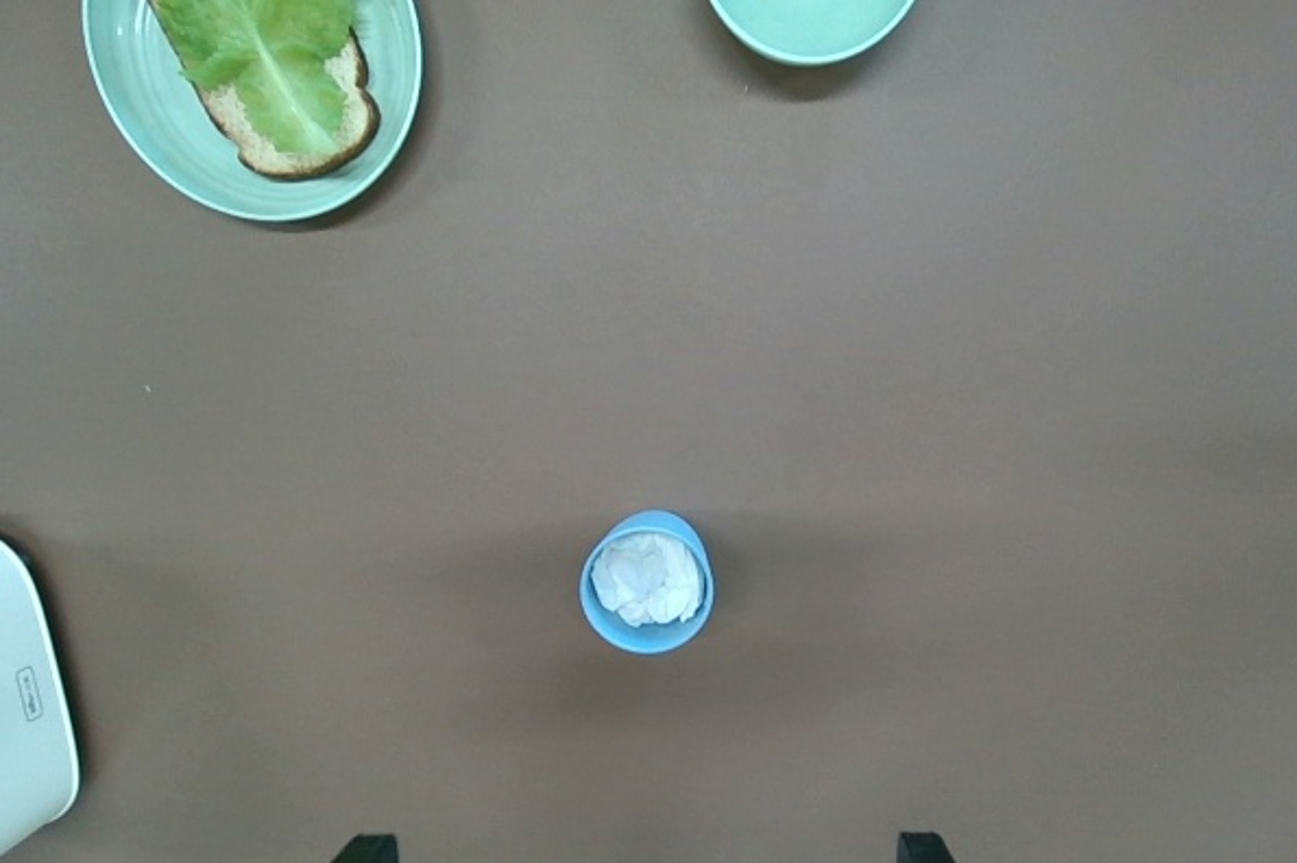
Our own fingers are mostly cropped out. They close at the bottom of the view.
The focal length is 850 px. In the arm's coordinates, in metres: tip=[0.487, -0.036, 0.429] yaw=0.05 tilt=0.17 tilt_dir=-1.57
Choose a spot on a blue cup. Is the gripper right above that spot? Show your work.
Blue cup: pixel (633, 637)
Going straight down, the gripper lands at: (694, 458)
Gap right in the image ≈ -0.038 m
Gap up in the image ≈ -0.093 m
Image right, in the arm's axes = (cos(yaw), sin(yaw)) = (cos(0.05), sin(0.05)) = (0.999, 0.050)
Image up, in the arm's axes = (-sin(yaw), cos(yaw)) = (-0.050, 0.999)
Move = gap right × image right + gap up × image up = -0.038 × (0.999, 0.050) + (-0.093) × (-0.050, 0.999) = (-0.033, -0.095) m
Goal = tip + move = (0.487, -0.036) + (-0.033, -0.095) = (0.454, -0.131) m
Distance to move = √((-0.033)² + (-0.095)²) = 0.101 m
Lined up (within 0.02 m)? 0.101 ≥ 0.02, so no
